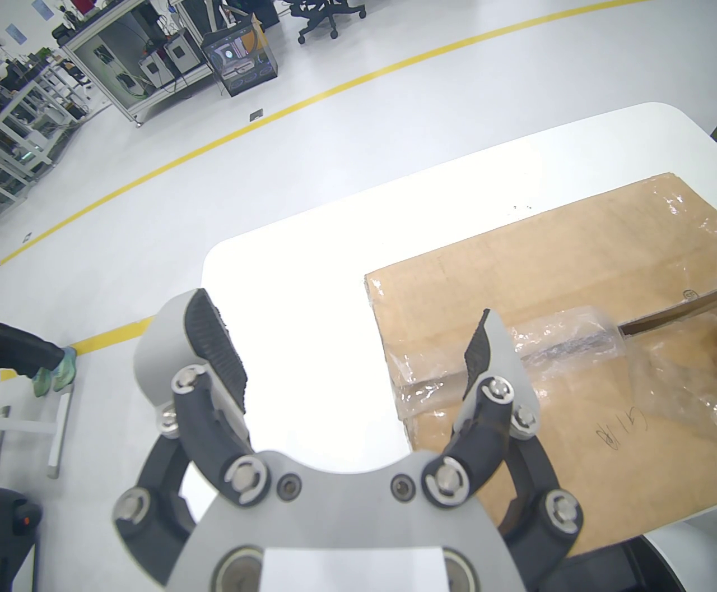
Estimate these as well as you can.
Checking: how far is the spot at (415,102) from my camera right now? [centimetres] Roughly is fine. Don't use digits. -> One hundred fifty-seven centimetres.
Tell me the depth offset from the spot at (265,426) to the spot at (229,86). [centimetres] Roughly is fine. Don't use digits. -> One hundred eighty-one centimetres.
Using depth, how far is the spot at (73,457) from the spot at (420,66)? [centimetres] Roughly is fine. Don't use digits. -> Three hundred two centimetres.
Going by depth from the camera, is the spot at (92,415) the nearer one relative to the spot at (314,227)? Answer yes or no. -> No.
